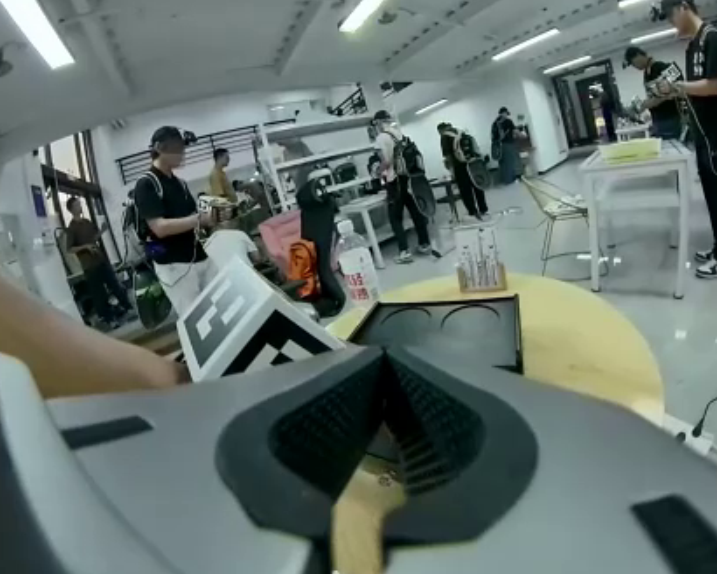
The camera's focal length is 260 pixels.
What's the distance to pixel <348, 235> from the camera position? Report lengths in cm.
around 51.7cm
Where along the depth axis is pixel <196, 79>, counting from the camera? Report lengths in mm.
around 2341mm
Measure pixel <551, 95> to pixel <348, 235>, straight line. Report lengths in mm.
around 5992mm
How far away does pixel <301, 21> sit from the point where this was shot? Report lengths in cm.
around 182.7cm
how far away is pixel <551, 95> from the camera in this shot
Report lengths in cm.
around 346.2cm
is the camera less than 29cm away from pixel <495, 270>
no
